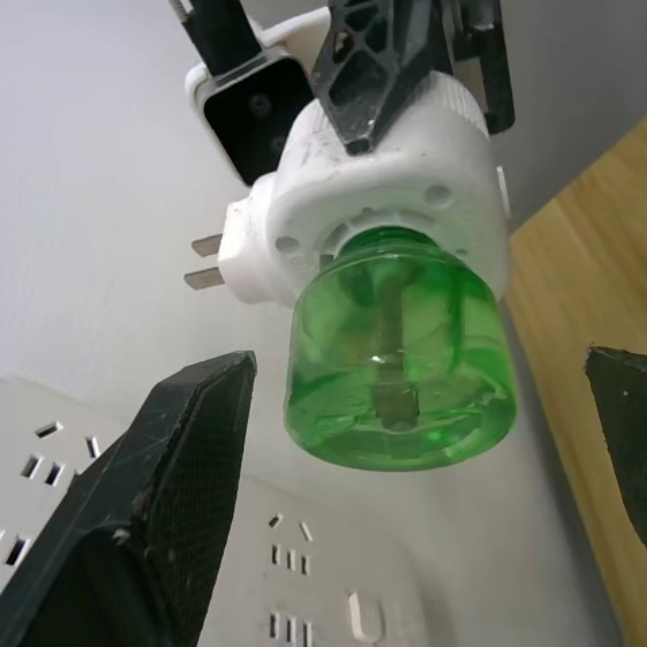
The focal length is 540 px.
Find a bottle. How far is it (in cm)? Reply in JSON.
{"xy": [401, 371], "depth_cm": 9.3}
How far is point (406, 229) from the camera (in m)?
0.109
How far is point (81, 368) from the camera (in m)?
0.230
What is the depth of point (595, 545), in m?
0.307
